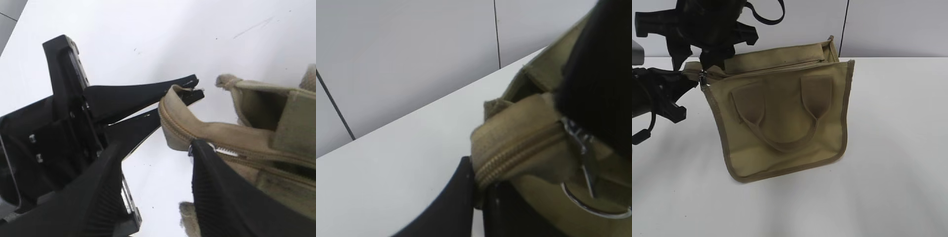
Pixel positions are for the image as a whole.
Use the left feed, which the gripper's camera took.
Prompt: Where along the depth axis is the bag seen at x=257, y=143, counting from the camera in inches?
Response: 5

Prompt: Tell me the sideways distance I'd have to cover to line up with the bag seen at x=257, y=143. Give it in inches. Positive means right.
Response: 2

